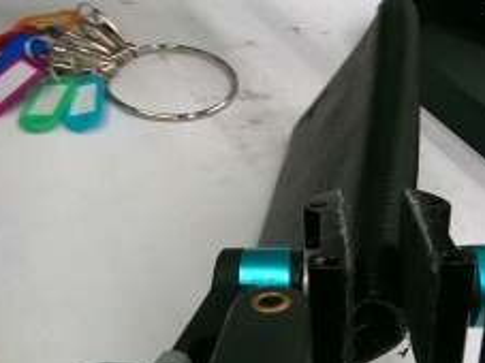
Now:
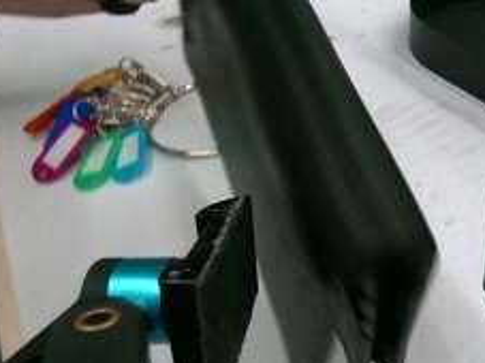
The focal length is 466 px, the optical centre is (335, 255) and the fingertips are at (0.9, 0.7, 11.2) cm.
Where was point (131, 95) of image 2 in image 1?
[88, 42]
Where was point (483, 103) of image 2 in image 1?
[433, 117]
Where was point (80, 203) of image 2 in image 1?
[26, 145]
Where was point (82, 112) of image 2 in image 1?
[35, 50]
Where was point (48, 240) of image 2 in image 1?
out of view
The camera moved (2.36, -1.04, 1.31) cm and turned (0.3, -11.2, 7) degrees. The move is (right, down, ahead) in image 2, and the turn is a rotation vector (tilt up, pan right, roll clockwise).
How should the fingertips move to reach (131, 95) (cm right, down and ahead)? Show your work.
In image 1: (88, 42)
Lens distortion: small
Without the rotation = (88, 42) rotated by (-0.3, 11.2, -7) degrees = (174, 86)
Parallax in x = 174 - 131 = 43 px
Pixels from centre = 174 - 335 = -161 px
Depth = (focal length × move right - pixels from centre × move ahead) / parallax = (466 × 2.36 - (-161) × 1.31) / 43 = (1099.76 - (-210.91)) / 43 = 1310.67 / 43 = 30.5 cm
Right of the camera = (x - centre x) × depth / focal length = (131 - 335) × 30.5 / 466 = -13.4 cm
Down from the camera = (y - centre y) × depth / focal length = (95 - 255) × 30.5 / 466 = -10.5 cm
Offset = (right, down, depth) - fingertips = (-13.4, -10.5, 30.5) - (0.9, 0.7, 11.2) = (-14.3, -11.2, 19.3) cm
Between the fingers? no
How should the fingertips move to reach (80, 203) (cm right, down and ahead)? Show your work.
In image 1: (26, 145)
Lens distortion: small
Without the rotation = (26, 145) rotated by (-0.3, 11.2, -7) degrees = (134, 188)
Parallax in x = 134 - 80 = 54 px
Pixels from centre = 134 - 335 = -201 px
Depth = (focal length × move right - pixels from centre × move ahead) / parallax = (466 × 2.36 - (-201) × 1.31) / 54 = (1099.76 - (-263.31)) / 54 = 1363.07 / 54 = 25.2 cm
Right of the camera = (x - centre x) × depth / focal length = (80 - 335) × 25.2 / 466 = -13.8 cm
Down from the camera = (y - centre y) × depth / focal length = (203 - 255) × 25.2 / 466 = -2.8 cm
Offset = (right, down, depth) - fingertips = (-13.8, -2.8, 25.2) - (0.9, 0.7, 11.2) = (-14.7, -3.5, 14.0) cm
Between the fingers? no
